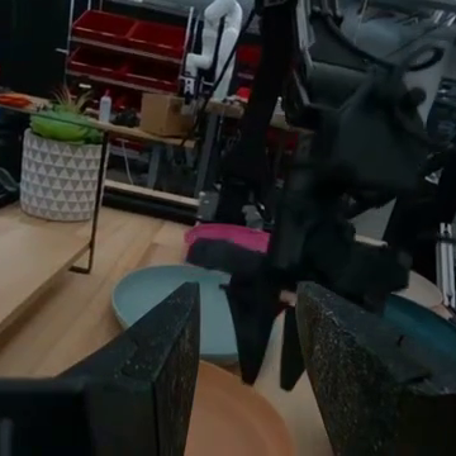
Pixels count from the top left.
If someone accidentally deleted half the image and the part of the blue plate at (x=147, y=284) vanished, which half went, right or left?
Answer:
left
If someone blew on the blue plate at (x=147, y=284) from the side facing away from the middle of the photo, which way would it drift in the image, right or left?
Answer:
right
